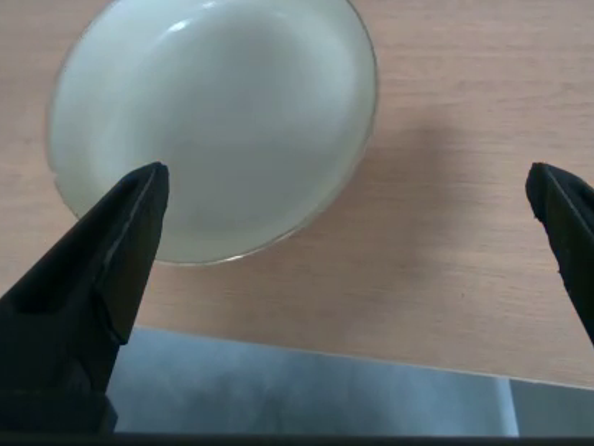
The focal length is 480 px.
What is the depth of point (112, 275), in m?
0.085
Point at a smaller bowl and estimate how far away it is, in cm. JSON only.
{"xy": [217, 85], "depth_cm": 22.0}
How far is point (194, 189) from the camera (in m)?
0.202
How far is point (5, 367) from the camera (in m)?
0.064
